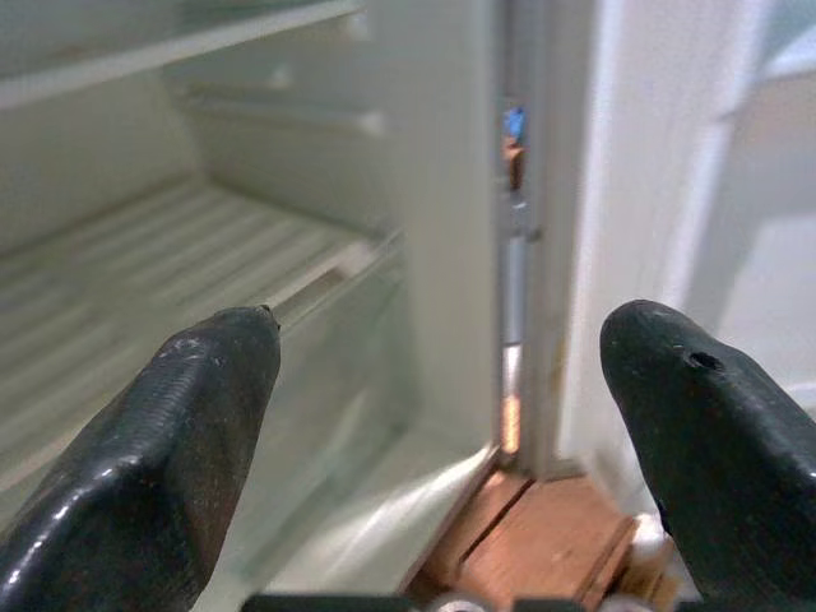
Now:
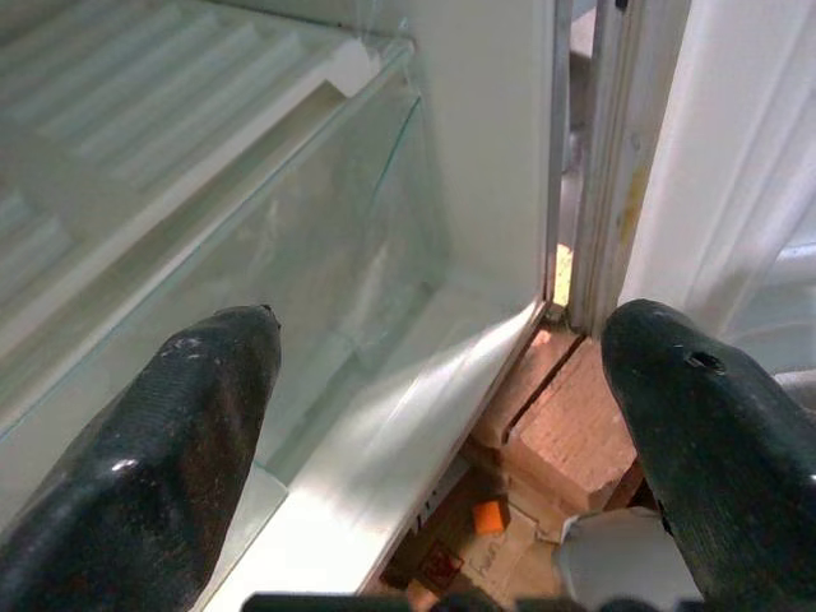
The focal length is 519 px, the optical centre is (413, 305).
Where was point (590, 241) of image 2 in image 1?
[530, 395]
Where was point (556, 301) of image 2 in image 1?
[508, 445]
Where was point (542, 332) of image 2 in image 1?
[495, 475]
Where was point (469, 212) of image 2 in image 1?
[436, 366]
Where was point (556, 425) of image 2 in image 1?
[503, 560]
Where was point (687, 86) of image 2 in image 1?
[582, 290]
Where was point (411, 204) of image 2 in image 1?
[389, 356]
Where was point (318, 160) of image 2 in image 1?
[324, 317]
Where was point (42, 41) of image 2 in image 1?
[136, 219]
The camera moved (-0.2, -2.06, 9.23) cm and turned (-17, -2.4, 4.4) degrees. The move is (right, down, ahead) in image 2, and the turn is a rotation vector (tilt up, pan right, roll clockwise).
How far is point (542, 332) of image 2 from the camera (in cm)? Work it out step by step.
Same point in image 1: (495, 475)
Lens distortion: small
Corrected for the turn = (495, 475) rotated by (17, 2.4, -4.4) degrees = (520, 309)
Disparity in y = 309 - 332 = -23 px
Pixels from centre = 309 - 305 = 4 px
Depth = (focal length * move down - pixels from centre * move ahead) / disparity = (519 * (-2.06) - 4 * 9.23) / (-23) = (-1069.14 - 36.92) / (-23) = -1106.06 / (-23) = 48.1 cm
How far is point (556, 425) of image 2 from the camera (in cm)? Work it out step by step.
Same point in image 1: (503, 560)
Lens distortion: small
Corrected for the turn = (503, 560) rotated by (17, 2.4, -4.4) degrees = (529, 383)
Disparity in y = 383 - 425 = -42 px
Pixels from centre = 383 - 305 = 78 px
Depth = (focal length * move down - pixels from centre * move ahead) / disparity = (519 * (-2.06) - 78 * 9.23) / (-42) = (-1069.14 - 719.94) / (-42) = -1789.08 / (-42) = 42.6 cm
